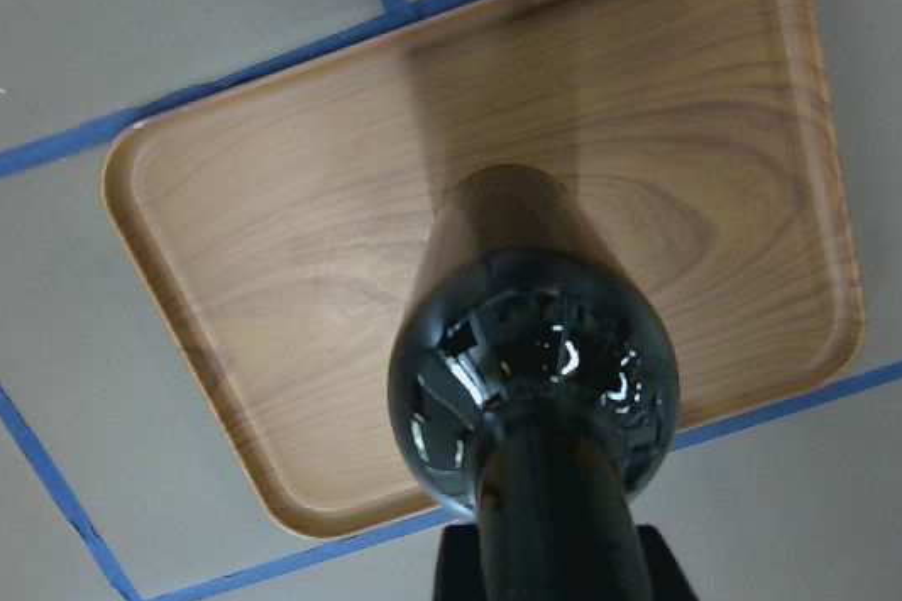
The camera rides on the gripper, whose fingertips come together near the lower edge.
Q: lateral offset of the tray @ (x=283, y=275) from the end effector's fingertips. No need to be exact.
107mm to the left
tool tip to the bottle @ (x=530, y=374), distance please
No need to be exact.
about 42mm
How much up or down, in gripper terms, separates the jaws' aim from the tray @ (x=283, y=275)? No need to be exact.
45mm up
